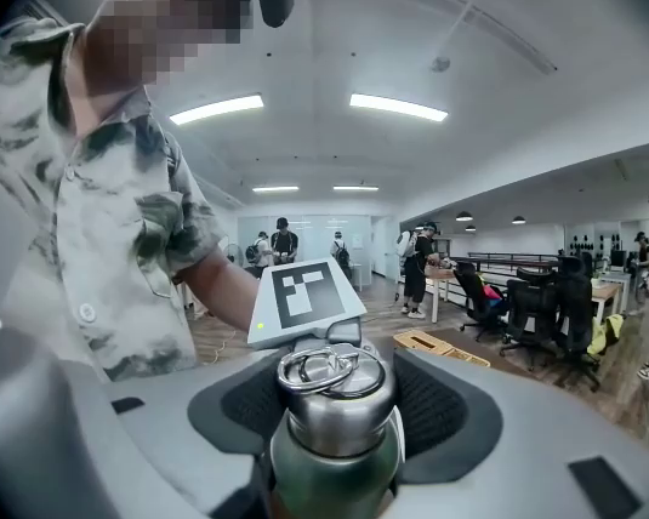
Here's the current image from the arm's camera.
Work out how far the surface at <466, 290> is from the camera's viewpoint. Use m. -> 1.892 m
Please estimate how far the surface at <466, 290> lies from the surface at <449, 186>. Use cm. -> 273.2 cm
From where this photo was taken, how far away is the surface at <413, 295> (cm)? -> 299.8 cm
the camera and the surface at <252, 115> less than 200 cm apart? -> nope
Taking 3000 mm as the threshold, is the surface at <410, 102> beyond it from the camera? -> nope
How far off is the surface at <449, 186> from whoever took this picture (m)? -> 3.396 m
